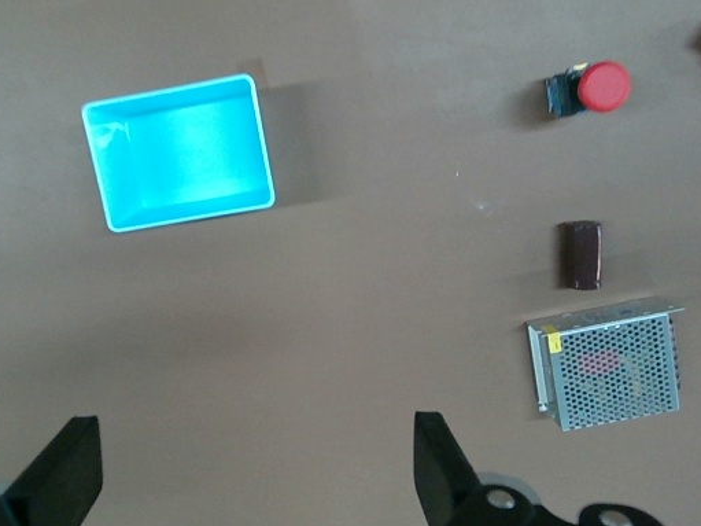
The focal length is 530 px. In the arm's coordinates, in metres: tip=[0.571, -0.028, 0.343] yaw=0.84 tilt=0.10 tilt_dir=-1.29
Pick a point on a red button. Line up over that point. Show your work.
Red button: at (605, 83)
Spot straight below the gripper: (303, 225)
Offset right in the image ≈ 0.242 m
Offset up in the image ≈ 0.123 m
Image right, in the arm's axes = (cos(yaw), sin(yaw)) = (cos(0.84), sin(0.84)) = (0.667, 0.745)
Image up, in the arm's axes = (-sin(yaw), cos(yaw)) = (-0.745, 0.667)
Move = offset right × image right + offset up × image up = 0.242 × (0.667, 0.745) + 0.123 × (-0.745, 0.667) = (0.070, 0.262) m
Goal = tip + move = (0.571, -0.028) + (0.070, 0.262) = (0.641, 0.234) m
Length of the move = √(0.070² + 0.262²) = 0.271 m
Already lined up (within 0.02 m)? 0.271 ≥ 0.02, so no
